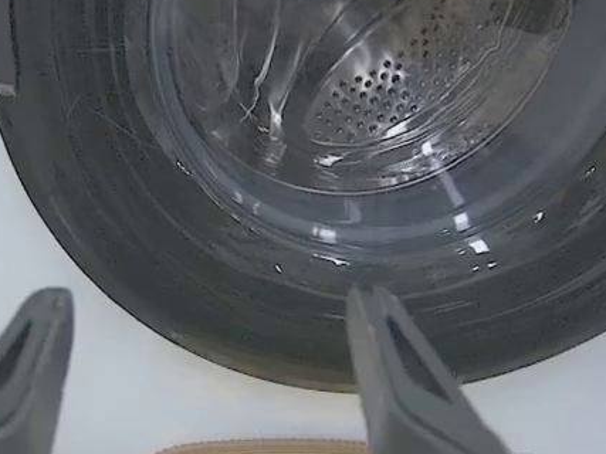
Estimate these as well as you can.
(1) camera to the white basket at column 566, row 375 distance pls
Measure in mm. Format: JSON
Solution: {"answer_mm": null}
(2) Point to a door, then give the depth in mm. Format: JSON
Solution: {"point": [413, 43], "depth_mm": 491}
